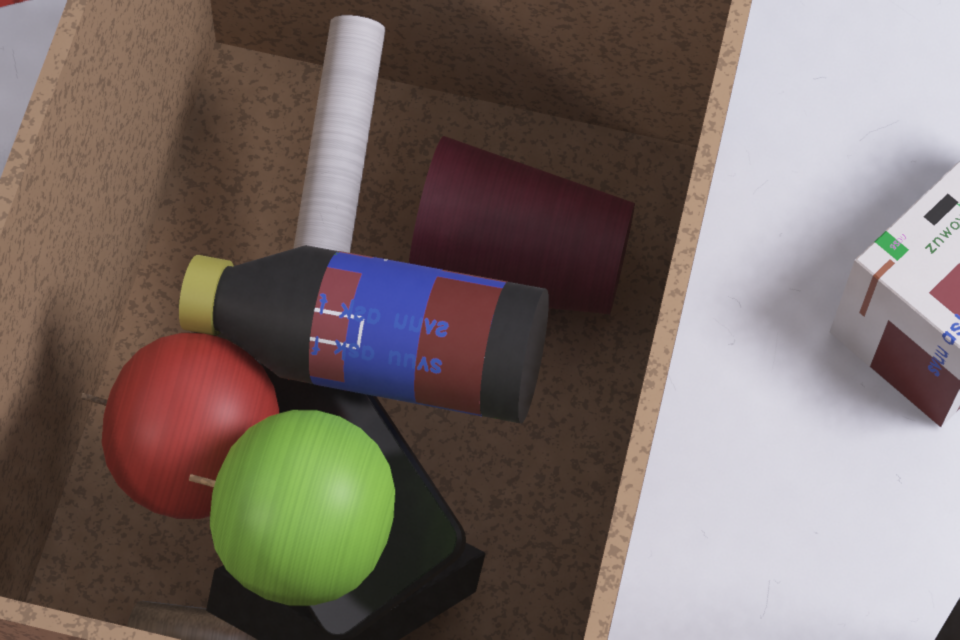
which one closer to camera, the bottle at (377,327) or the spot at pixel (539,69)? the bottle at (377,327)
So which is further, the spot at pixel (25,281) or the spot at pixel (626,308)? the spot at pixel (626,308)
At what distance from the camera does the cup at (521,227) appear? ~1083 mm
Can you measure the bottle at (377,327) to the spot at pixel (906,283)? ~272 mm
